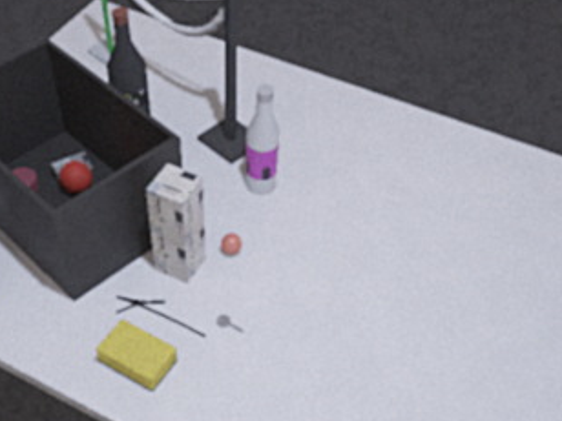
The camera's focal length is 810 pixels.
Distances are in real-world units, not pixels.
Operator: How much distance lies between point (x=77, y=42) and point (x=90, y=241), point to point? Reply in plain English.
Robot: Best guess: 0.73 m.
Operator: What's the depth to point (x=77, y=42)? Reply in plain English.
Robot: About 1.88 m from the camera.
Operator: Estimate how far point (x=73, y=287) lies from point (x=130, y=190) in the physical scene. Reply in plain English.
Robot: Approximately 0.20 m.
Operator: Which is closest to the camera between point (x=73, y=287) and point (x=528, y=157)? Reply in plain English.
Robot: Closer: point (x=73, y=287)
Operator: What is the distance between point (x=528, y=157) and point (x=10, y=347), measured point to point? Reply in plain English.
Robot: Roughly 1.07 m.
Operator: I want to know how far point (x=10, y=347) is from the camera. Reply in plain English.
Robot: Roughly 1.30 m.
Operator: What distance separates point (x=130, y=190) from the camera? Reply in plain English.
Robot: Depth: 1.32 m.
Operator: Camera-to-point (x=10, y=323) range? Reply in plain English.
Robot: It's about 1.34 m away.
